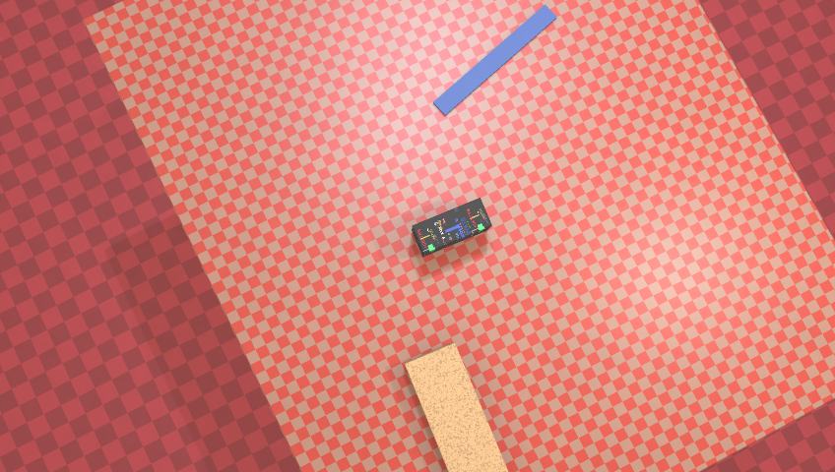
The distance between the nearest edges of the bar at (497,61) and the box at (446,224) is 0.129 m.
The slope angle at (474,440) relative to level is 0°.
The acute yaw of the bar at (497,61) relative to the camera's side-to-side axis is 42°.
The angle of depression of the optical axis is 84°.
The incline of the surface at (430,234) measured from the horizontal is 0°.
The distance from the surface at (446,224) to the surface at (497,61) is 0.252 m.
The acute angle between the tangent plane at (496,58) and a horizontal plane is 0°.
